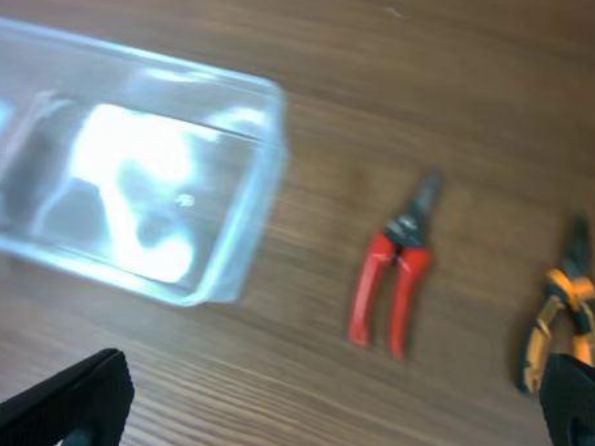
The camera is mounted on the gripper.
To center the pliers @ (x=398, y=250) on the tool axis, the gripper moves 52 millimeters to the right and 112 millimeters down.
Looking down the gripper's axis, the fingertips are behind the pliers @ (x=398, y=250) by 259 millimeters.
